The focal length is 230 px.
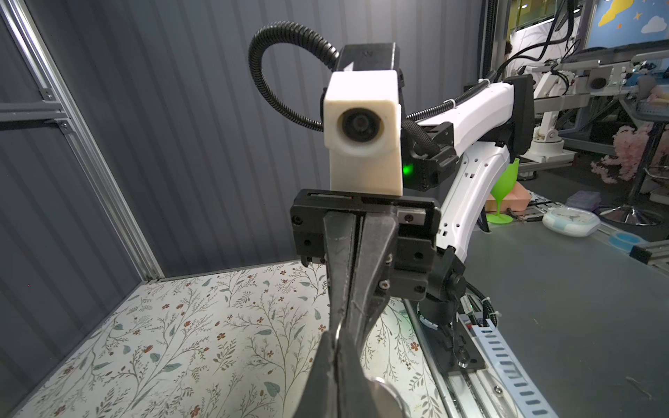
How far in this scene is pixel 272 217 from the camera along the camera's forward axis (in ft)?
2.299

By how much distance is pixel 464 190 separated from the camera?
1.256 feet

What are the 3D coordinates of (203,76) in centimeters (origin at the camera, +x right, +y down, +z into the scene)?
(-31.1, -29.2, 55.4)

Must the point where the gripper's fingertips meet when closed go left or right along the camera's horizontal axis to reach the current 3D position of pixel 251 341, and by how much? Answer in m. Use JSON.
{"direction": "left", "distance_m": 0.164}

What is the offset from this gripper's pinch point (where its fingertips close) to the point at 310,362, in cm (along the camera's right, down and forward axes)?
(-4.1, 19.9, 31.5)

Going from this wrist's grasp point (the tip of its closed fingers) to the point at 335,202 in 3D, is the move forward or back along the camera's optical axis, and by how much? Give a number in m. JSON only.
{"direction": "forward", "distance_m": 0.063}

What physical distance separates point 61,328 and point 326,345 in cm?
76.5

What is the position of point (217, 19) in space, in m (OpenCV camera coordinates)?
(-0.258, -0.389, 0.515)

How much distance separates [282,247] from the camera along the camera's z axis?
74.1cm

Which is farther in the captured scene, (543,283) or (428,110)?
(543,283)

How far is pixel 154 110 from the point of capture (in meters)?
0.579

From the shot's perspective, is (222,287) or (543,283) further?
(222,287)

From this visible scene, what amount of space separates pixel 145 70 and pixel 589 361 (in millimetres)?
986

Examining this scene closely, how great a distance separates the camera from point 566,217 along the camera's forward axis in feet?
2.006

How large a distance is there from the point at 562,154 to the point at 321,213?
4.353 ft

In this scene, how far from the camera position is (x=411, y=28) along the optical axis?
1.780 ft

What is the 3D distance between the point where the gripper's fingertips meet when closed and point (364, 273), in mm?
38

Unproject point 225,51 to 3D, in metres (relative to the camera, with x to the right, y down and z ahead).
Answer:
(-0.250, -0.338, 0.536)

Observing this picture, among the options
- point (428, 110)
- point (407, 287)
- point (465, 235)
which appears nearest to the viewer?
point (407, 287)

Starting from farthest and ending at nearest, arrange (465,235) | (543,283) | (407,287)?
(543,283), (465,235), (407,287)

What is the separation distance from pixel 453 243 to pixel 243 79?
56.1cm

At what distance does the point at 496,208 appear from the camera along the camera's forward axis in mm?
748

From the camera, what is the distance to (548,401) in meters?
0.315

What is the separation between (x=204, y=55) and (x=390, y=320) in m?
0.676

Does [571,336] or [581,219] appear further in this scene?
[581,219]

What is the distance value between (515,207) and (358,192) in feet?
2.608

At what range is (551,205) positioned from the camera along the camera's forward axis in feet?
2.442
